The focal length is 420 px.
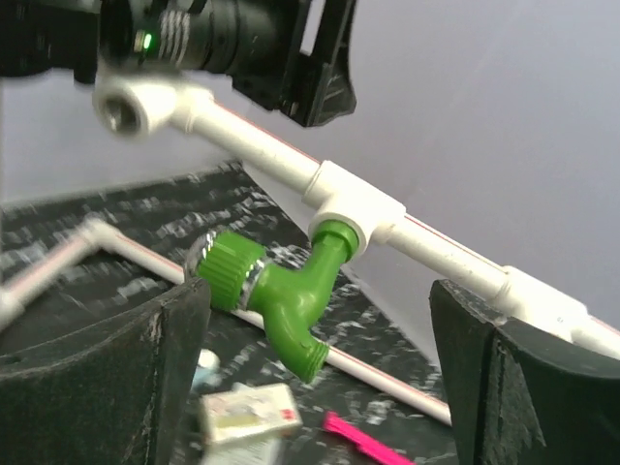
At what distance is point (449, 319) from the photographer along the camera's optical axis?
122 millimetres

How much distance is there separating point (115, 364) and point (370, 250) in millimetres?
728

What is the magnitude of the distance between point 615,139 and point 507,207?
6.53 inches

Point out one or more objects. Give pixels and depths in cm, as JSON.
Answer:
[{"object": "white tee", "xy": [356, 204], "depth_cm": 26.0}, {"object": "small white box", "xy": [250, 412], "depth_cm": 50.3}, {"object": "pink strip", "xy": [365, 441], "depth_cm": 56.5}, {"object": "green faucet", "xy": [283, 291], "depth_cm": 20.6}]

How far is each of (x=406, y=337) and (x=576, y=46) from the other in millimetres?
532

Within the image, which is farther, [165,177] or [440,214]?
[165,177]

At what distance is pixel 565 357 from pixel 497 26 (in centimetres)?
62.9

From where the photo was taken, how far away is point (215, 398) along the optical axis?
0.50m

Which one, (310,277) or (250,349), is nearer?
(310,277)

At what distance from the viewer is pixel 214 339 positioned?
23.84 inches

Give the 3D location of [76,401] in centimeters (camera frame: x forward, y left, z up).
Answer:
(7.5, 4.1, -2.9)

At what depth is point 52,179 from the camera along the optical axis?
70.4 centimetres

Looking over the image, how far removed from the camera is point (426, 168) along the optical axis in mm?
691

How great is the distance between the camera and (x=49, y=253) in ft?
1.97

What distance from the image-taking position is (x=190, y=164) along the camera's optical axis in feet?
3.02

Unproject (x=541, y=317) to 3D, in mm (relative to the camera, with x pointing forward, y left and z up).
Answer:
(258, -148, -54)

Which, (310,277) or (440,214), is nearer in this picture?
(310,277)

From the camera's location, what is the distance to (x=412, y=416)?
644 millimetres
